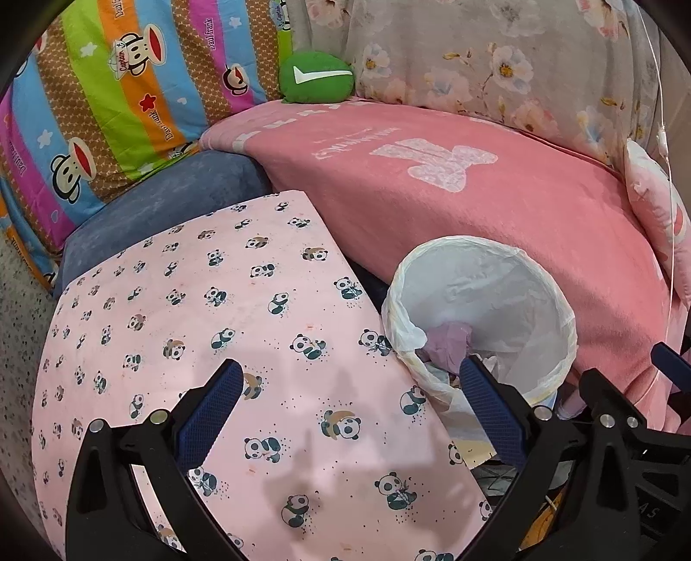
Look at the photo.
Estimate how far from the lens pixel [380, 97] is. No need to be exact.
approx. 99 centimetres
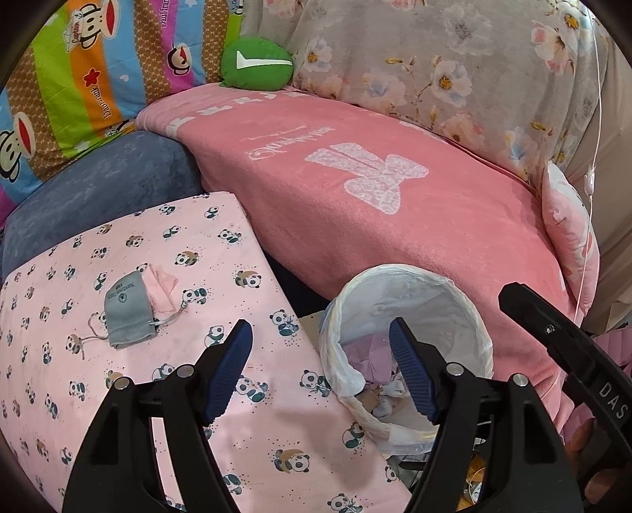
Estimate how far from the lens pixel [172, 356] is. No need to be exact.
approx. 22 centimetres
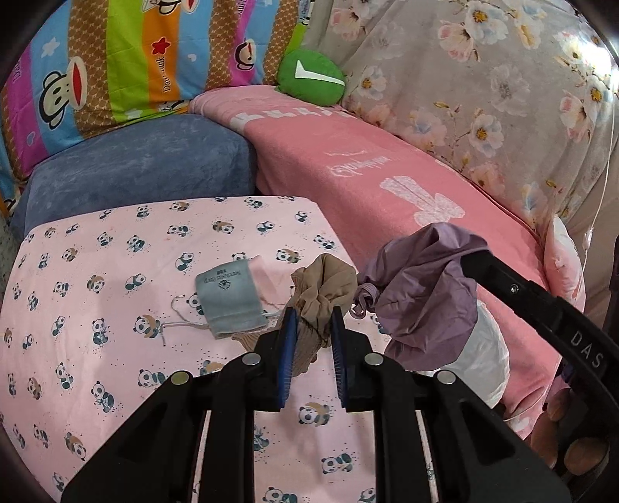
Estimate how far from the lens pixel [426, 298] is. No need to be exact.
approx. 13 centimetres
